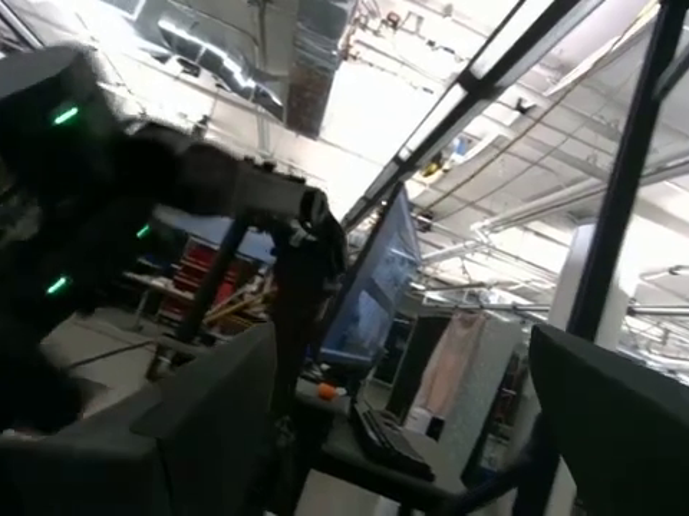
So how far away from us is the surface at (498, 181) in this picture? Give it in m.
=> 4.1
I need to know: is the surface at (676, 195) nearer the camera than the surface at (322, 295) is? Return a boolean.
=> false
0.61 m: is the surface at (385, 482) farther than that from the camera? Return a boolean.
=> true
